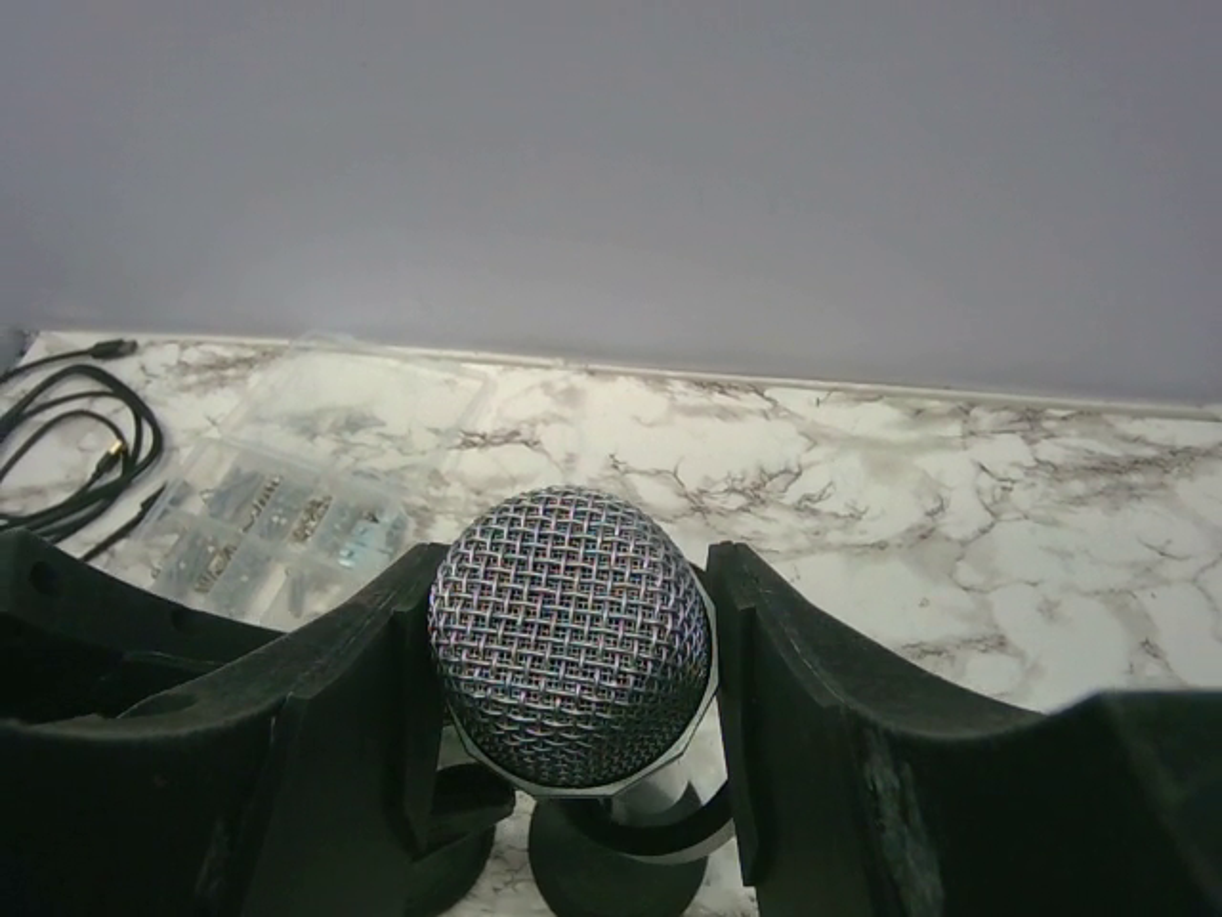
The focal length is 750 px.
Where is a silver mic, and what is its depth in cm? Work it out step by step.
Location: (569, 616)
Edge pixels: (528, 494), (622, 789)
Size in pixels = √((622 - 528)² + (789 - 494)²) = 310 px
Actual size ≈ 4.7 cm
Distance from the camera = focal length · actual size / size in pixels = 750 · 4.7 / 310 = 11.4 cm
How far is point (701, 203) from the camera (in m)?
0.48
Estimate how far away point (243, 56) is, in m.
0.45
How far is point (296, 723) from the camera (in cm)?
7.3
